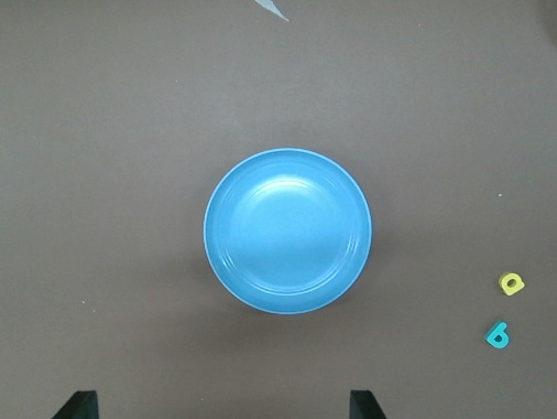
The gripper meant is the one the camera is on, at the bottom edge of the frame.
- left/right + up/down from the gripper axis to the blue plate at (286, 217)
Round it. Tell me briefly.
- Shift 5 cm to the right and 6 cm up.
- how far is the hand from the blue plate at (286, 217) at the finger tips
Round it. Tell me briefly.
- Roughly 37 cm.
